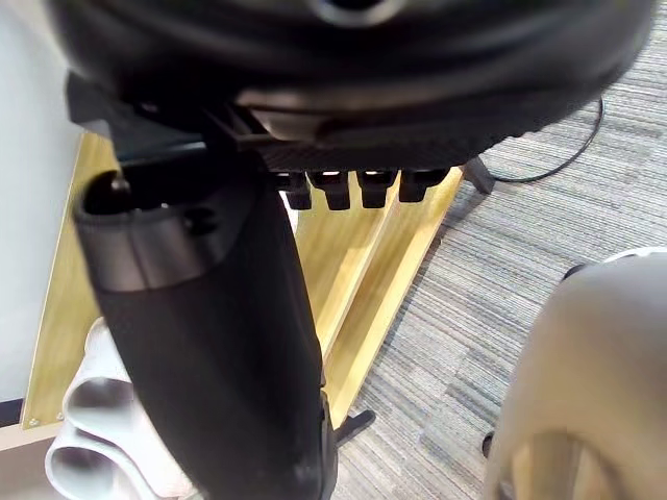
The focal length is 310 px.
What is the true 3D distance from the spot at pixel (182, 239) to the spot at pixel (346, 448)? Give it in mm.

780 millimetres.

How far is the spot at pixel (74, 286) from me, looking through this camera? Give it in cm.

34.6 centimetres.

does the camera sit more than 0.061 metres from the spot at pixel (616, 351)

Yes.

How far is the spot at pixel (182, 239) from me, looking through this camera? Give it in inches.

1.7 inches.

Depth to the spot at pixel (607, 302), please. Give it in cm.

9.1 centimetres.

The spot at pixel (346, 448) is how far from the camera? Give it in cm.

69.1 centimetres.

